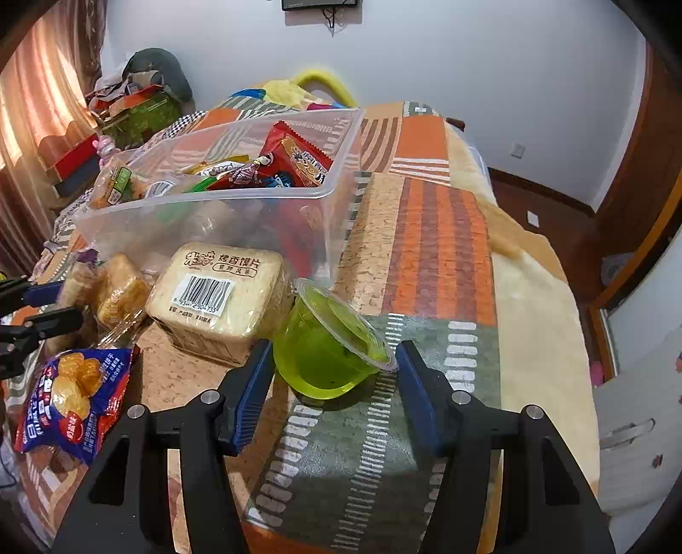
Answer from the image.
The wrapped bread-slice block located at column 221, row 294 sits 12cm from the camera.
The depth offset of the spot at pixel column 246, row 134 relative to the small pastry pack located at column 115, row 290 is 9cm.
The estimated depth of the tilted green jelly cup located at column 323, row 353 from the camera is 10cm.
The spot at pixel column 133, row 349 has a depth from the camera of 13cm.
